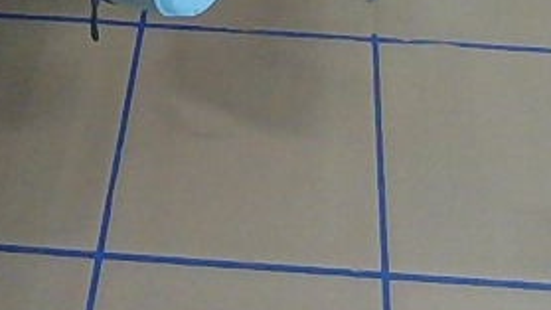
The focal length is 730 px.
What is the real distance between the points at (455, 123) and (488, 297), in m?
0.270
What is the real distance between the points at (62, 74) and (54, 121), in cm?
8.8
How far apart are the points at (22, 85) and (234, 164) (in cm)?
37.1
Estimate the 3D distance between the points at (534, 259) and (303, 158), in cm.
35.1
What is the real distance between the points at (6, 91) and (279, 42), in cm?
45.2
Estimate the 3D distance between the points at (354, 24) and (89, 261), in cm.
58.3
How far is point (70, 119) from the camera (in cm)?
114.7
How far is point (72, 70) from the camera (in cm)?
119.6
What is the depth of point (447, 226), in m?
1.045
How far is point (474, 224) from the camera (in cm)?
104.9
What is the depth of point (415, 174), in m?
1.093
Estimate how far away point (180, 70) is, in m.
1.196
